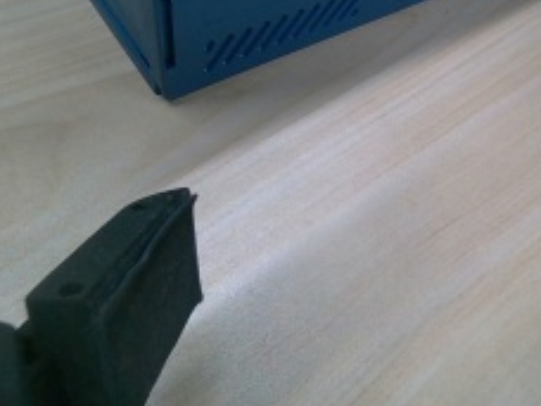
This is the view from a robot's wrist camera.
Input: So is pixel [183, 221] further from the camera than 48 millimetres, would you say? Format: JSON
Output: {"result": true}
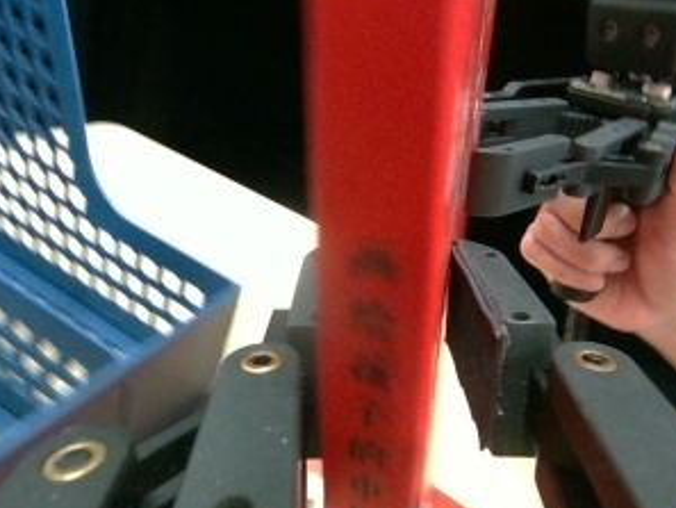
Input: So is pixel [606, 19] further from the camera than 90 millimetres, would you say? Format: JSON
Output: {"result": true}
